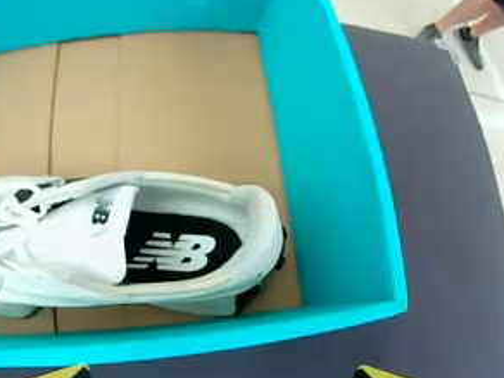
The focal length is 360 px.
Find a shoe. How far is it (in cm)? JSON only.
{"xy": [470, 44], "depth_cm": 147.4}
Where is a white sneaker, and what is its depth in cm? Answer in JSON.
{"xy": [178, 242], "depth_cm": 25.5}
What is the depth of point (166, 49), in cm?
32.5
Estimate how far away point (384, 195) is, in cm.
18.5
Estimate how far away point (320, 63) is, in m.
0.229
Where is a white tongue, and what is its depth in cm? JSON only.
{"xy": [80, 239], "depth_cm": 18.6}
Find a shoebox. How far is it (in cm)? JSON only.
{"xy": [168, 49], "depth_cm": 32.6}
